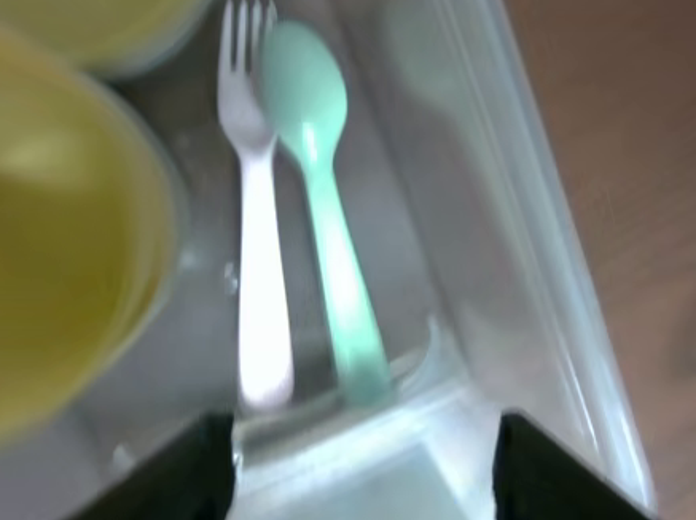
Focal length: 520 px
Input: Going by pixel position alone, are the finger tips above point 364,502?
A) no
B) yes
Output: B
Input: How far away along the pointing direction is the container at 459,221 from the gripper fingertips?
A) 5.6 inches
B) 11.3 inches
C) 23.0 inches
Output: A
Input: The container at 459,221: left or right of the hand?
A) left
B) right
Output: B
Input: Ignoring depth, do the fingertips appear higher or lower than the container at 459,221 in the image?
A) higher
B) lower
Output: B
